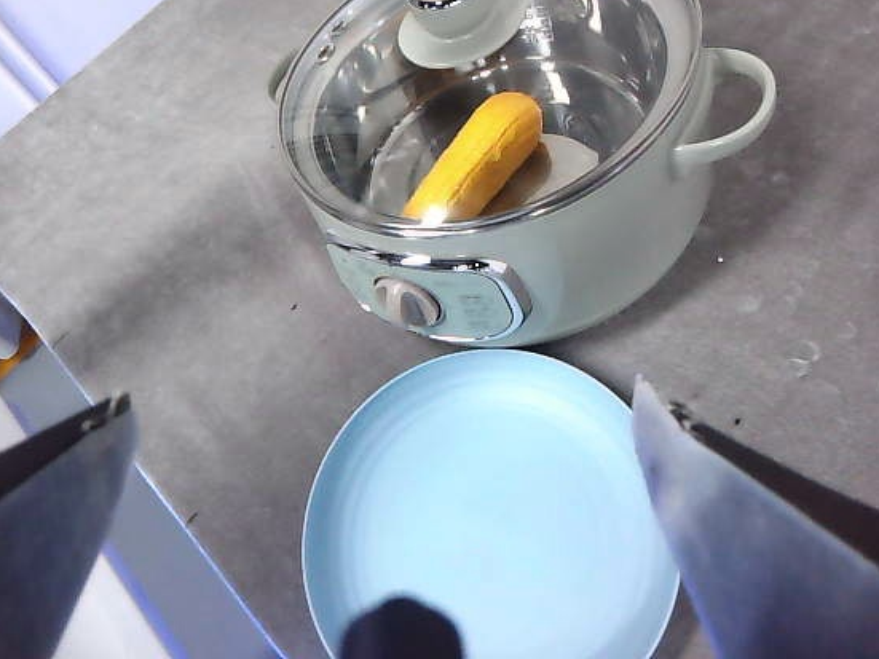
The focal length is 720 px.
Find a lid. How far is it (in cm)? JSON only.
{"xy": [575, 16], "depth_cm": 45.8}
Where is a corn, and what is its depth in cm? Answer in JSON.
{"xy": [500, 133], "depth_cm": 44.1}
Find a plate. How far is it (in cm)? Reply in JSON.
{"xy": [479, 492], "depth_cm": 9.3}
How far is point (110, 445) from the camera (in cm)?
9.7
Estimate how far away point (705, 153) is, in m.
0.347
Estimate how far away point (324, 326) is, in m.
0.514
